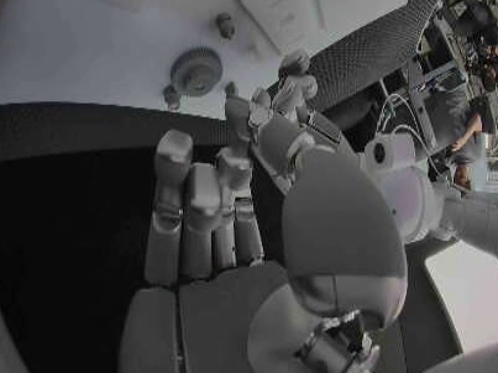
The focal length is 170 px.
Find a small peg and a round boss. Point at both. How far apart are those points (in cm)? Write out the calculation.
Small peg: at (225, 25), depth: about 12.6 cm
Round boss: at (198, 71), depth: about 15.8 cm
Gap across the image: about 4.0 cm
Depth gap = 15.8 - 12.6 = 3.2 cm
Total distance = sqrt(gap across the image^2 + depth gap^2) = sqrt(4.0^2 + 3.2^2) = 5.1 cm
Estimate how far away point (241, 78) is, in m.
0.235
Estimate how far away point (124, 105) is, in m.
0.157
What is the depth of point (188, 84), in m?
0.162
